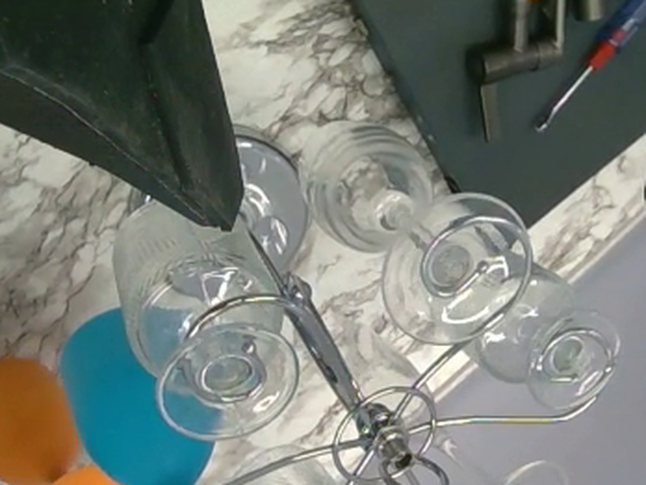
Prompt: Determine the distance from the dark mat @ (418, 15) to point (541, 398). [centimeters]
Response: Around 33.7 cm, point to point.

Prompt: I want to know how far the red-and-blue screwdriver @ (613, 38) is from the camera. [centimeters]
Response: The red-and-blue screwdriver @ (613, 38) sits about 62.9 cm away.

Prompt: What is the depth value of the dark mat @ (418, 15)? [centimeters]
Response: It's 57.7 cm away.

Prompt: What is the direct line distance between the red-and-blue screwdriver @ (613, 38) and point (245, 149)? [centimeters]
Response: Looks like 33.5 cm.

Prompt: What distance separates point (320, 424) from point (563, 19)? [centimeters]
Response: Around 45.9 cm, point to point.

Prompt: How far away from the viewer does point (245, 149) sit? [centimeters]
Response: Maybe 59.9 cm.

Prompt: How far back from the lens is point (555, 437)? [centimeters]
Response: The depth is 70.4 cm.

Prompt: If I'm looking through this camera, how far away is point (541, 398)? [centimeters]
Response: The camera is 36.2 cm from point (541, 398).

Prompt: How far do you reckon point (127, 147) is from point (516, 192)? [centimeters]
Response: Approximately 61.2 cm.

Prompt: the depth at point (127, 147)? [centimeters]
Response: I'd estimate 10.2 cm.

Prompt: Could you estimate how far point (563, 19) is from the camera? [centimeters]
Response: Approximately 59.8 cm.

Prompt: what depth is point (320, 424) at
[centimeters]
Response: Roughly 76.4 cm.

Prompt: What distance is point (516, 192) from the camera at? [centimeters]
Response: Approximately 67.7 cm.

